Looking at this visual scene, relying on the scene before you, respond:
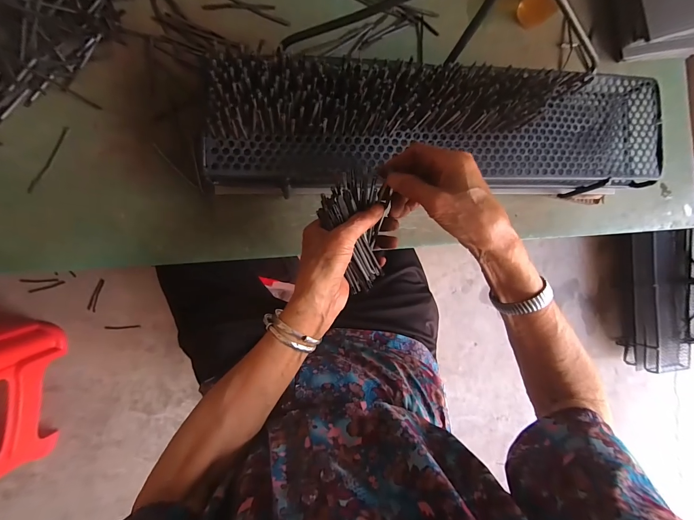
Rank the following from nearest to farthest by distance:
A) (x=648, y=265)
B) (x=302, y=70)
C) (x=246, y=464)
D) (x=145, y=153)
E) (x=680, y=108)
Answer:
(x=246, y=464)
(x=302, y=70)
(x=145, y=153)
(x=680, y=108)
(x=648, y=265)

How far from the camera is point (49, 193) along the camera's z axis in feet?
1.29

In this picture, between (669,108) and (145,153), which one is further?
(669,108)

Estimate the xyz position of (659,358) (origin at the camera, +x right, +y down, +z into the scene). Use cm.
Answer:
(113.3, 35.6, 115.1)

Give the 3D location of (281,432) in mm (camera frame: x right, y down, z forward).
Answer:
(-66, 172, 312)

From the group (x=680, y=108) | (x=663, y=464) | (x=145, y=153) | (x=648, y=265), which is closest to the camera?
(x=145, y=153)

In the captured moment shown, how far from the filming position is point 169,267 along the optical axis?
0.48 metres

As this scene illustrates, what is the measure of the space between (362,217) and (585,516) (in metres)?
0.28

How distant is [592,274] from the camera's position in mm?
1276

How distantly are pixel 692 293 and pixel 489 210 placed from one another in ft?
5.15

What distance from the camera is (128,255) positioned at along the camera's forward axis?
0.42m

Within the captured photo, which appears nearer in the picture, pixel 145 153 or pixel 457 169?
pixel 457 169

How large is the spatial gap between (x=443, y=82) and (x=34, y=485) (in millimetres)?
1489

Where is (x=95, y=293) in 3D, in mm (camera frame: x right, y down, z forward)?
(-761, 101, 939)

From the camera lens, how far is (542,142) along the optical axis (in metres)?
0.51

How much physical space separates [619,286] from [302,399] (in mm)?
1481

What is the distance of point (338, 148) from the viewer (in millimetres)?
379

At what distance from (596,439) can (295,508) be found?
0.26 meters

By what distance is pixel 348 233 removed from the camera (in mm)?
309

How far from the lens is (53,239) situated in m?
0.40

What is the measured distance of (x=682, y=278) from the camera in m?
1.28

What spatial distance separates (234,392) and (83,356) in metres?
0.95

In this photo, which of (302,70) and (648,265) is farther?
(648,265)
